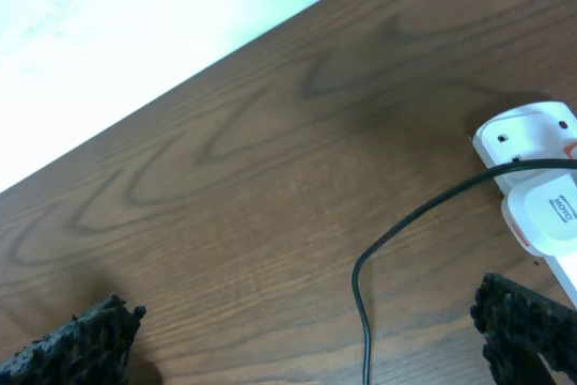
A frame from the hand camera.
1. From the tips of the fingers, how far is it to the narrow white plastic power strip @ [535, 132]?
approx. 25.0 cm
